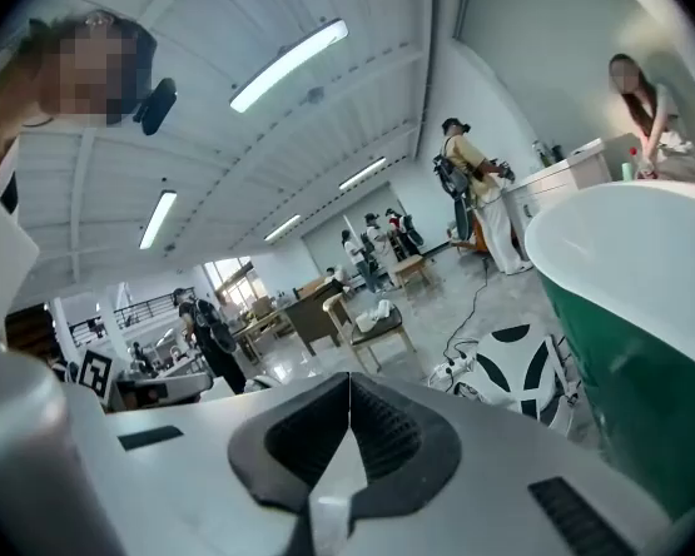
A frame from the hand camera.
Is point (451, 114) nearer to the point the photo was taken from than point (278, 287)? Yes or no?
Yes
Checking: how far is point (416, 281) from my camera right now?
3.4 m
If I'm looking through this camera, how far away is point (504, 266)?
1.6 m
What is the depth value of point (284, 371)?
2.4 m
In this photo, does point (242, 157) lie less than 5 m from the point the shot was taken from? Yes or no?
Yes
